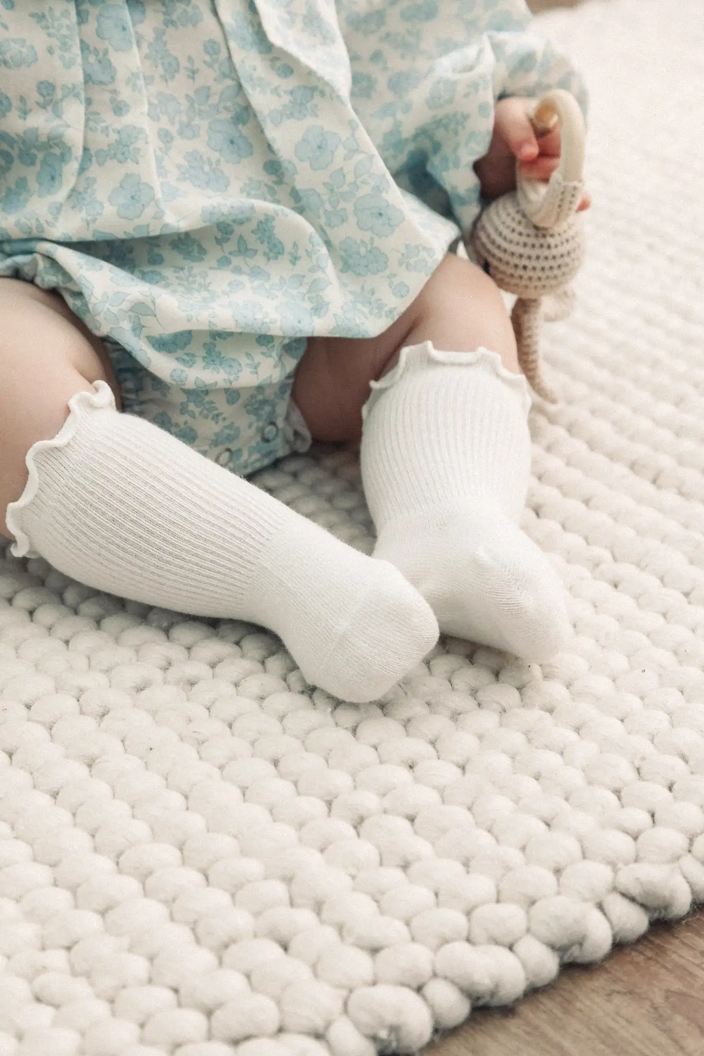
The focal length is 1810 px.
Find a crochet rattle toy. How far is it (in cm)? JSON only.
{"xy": [539, 236], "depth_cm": 91.1}
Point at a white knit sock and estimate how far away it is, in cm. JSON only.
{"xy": [460, 496], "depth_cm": 79.5}
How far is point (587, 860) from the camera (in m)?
0.702
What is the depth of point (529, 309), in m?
0.942
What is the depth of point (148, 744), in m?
0.745
